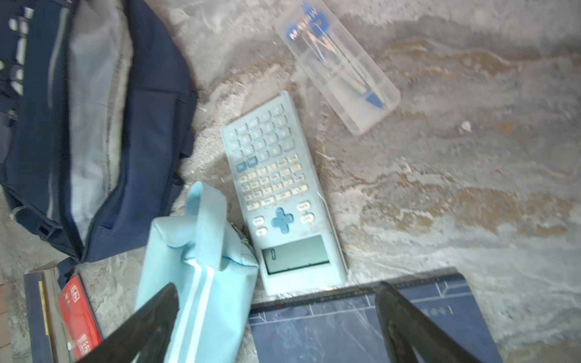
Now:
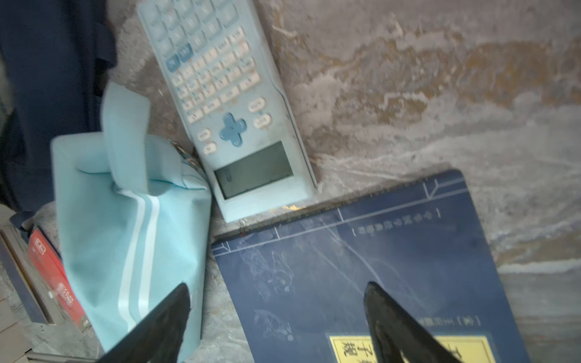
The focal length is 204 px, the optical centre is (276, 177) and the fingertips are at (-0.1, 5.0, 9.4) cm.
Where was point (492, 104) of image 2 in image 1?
[481, 228]
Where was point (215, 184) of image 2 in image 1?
[261, 261]
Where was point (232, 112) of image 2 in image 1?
[283, 207]
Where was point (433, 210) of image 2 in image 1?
[446, 307]
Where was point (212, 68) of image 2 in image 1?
[271, 176]
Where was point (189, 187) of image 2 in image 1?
[245, 263]
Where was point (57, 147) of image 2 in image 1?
[155, 225]
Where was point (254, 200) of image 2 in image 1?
[294, 278]
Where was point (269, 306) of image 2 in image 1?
out of view
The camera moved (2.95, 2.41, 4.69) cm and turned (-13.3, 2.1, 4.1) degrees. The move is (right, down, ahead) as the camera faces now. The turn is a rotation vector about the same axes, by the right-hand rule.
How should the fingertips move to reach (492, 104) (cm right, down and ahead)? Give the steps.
Match in image 1: (481, 228)
Lens distortion: small, but non-square pixels can throw off triangulation
Estimated depth ≈ 10.3 cm
Right of the camera ≈ 11.0 cm
Down from the camera ≈ -3.5 cm
Offset = (right, down, depth) - fingertips = (11.0, -3.5, 10.3) - (-0.1, 5.0, 9.4) = (11.1, -8.5, 0.9) cm
Between the fingers? no
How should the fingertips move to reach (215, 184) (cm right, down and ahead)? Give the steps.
Match in image 1: (261, 261)
Lens distortion: small
Without the rotation = (261, 261) rotated by (13.3, -2.1, -4.1) degrees = (259, 211)
Parallax in x = 259 - 215 = 44 px
Pixels from centre = 259 - 276 = -17 px
Depth = (focal length * move right - pixels from centre * move ahead) / parallax = (204 * 2.95 - (-17) * 4.69) / 44 = (601.8 - (-79.73)) / 44 = 681.53 / 44 = 15.5 cm
Right of the camera = (x - centre x) * depth / focal length = (215 - 276) * 15.5 / 204 = -4.6 cm
Down from the camera = (y - centre y) * depth / focal length = (184 - 177) * 15.5 / 204 = 0.5 cm
Offset = (right, down, depth) - fingertips = (-4.6, 0.5, 15.5) - (-0.1, 5.0, 9.4) = (-4.5, -4.5, 6.1) cm
Between the fingers? no
